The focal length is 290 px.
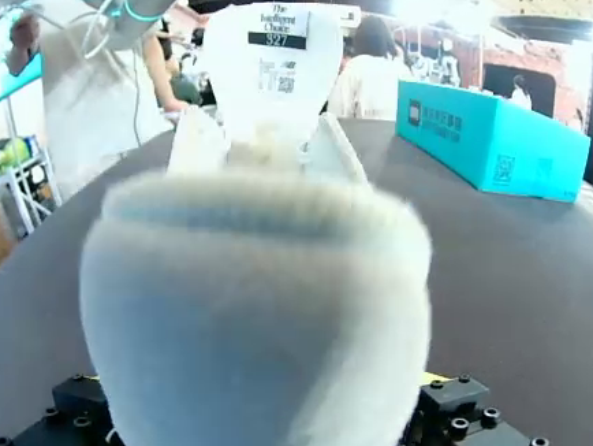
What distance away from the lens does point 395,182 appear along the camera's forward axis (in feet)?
1.209

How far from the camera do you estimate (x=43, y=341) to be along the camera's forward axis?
0.132m

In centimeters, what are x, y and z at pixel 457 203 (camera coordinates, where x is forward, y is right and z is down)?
(32.1, 20.1, -3.0)

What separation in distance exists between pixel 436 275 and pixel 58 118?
892mm

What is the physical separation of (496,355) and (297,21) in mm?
224

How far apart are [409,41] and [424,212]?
5.453 meters

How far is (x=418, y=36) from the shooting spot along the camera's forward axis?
397.9cm

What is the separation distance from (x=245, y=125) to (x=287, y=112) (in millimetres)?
25

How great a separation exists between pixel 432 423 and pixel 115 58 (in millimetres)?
930

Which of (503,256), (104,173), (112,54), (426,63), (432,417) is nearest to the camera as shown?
(432,417)

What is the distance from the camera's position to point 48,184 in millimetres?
1495

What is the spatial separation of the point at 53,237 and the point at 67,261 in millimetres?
85

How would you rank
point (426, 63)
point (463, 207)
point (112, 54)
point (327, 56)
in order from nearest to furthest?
point (327, 56)
point (463, 207)
point (112, 54)
point (426, 63)

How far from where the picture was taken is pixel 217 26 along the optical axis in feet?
0.426

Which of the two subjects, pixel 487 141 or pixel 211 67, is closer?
pixel 211 67

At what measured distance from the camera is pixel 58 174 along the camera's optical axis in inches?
24.23

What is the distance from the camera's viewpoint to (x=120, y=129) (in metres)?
0.687

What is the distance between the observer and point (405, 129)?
60.7 cm

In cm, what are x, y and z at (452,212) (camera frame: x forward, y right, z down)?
(29.7, 18.0, -1.7)

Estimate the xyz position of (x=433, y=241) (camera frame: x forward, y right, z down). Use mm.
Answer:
(244, 127, 14)

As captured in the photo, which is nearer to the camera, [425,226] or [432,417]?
[432,417]

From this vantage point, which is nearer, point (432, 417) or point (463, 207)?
point (432, 417)

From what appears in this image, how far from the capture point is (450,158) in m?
0.436
